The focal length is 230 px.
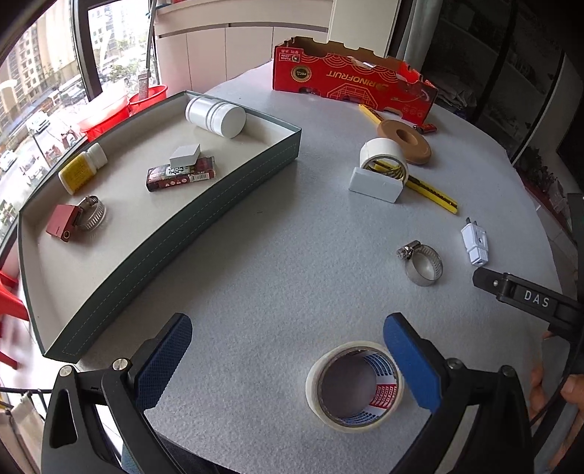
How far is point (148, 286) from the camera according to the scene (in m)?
0.140

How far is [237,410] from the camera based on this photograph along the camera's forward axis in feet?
0.340

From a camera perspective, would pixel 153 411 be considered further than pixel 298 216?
No

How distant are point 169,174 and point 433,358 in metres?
0.226

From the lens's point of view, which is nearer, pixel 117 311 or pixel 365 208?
pixel 117 311

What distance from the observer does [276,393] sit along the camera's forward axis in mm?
113

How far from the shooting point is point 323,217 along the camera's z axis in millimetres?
191

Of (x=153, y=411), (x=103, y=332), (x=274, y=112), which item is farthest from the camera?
(x=274, y=112)

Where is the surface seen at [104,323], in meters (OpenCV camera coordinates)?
(-0.131, 0.058, 0.110)

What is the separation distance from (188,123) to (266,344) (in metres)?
0.278

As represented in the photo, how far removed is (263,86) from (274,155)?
0.898 feet

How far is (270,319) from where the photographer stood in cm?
14.0

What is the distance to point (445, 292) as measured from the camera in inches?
6.41

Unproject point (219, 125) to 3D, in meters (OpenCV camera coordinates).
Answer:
(-0.075, -0.118, 0.209)

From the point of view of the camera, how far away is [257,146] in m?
0.232

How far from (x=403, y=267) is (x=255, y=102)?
31.4 cm

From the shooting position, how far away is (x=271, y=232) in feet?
0.581
